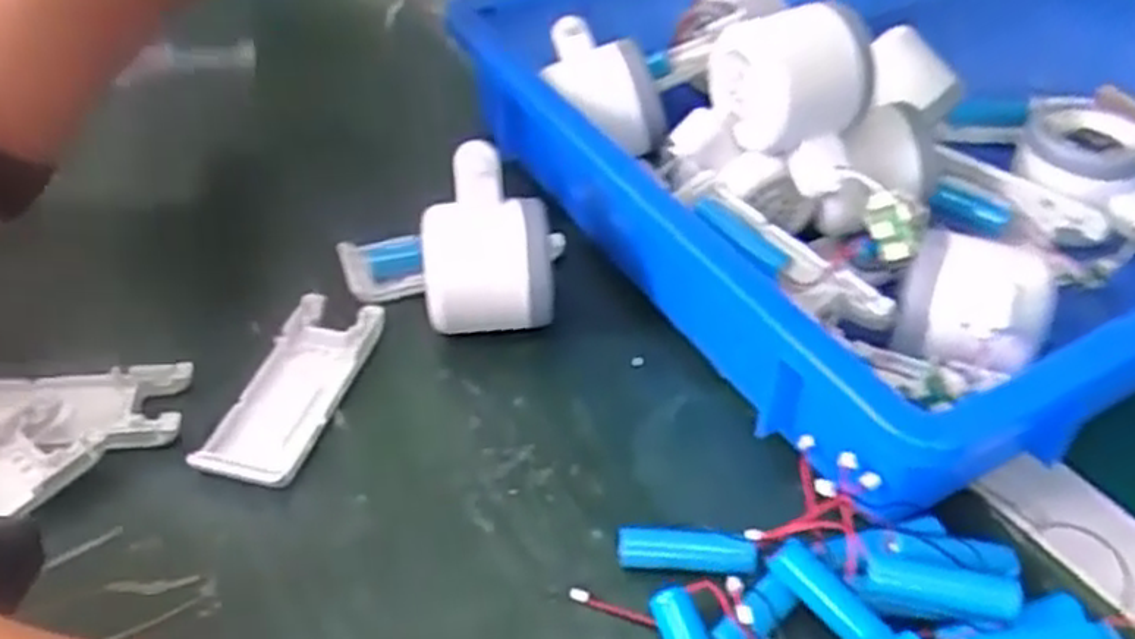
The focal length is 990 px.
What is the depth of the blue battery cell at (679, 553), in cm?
36.2
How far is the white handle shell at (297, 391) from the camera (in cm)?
42.7
